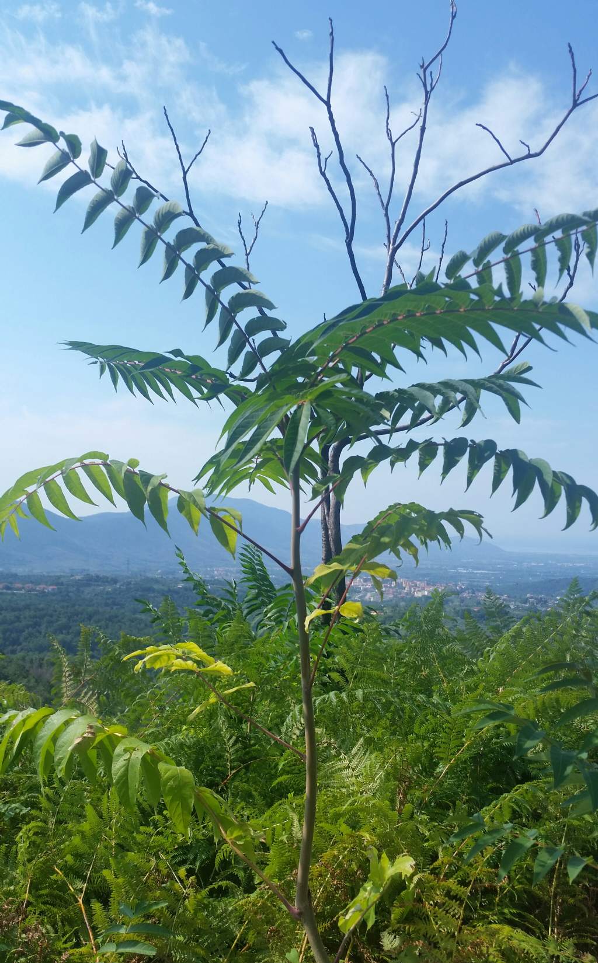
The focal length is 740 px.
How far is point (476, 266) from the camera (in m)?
1.05
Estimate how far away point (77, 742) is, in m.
0.88
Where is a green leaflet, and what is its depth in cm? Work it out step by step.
Location: (48, 740)
Edges: (40, 781), (63, 709)
Size in pixels = √((63 - 40)² + (781 - 709)²) = 76 px
True size ≈ 9.5 cm
Depth = focal length · true size / size in pixels = 740 · 9.5 / 76 = 92.5 cm
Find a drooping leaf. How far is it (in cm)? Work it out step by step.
Location: (178, 795)
Edges: (172, 766), (185, 835)
Size in pixels = √((185 - 172)² + (835 - 766)²) = 70 px
True size ≈ 8.5 cm
Depth = focal length · true size / size in pixels = 740 · 8.5 / 70 = 89.9 cm
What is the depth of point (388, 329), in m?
0.97
